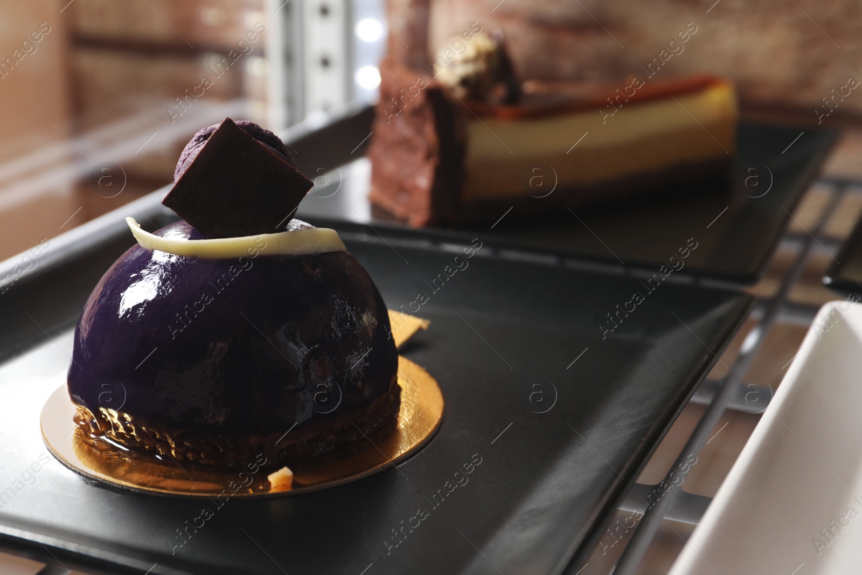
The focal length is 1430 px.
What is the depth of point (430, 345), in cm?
35.8
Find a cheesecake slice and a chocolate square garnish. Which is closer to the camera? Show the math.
Cheesecake slice: at (542, 144), depth ≈ 47.4 cm
Chocolate square garnish: at (236, 187), depth ≈ 29.8 cm
Depths: 29.8 < 47.4
Answer: chocolate square garnish
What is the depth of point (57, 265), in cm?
37.4
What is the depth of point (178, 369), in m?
0.29
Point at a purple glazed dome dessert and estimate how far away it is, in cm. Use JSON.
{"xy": [234, 351], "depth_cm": 29.0}
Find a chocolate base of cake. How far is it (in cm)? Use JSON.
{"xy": [235, 445], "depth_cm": 29.3}
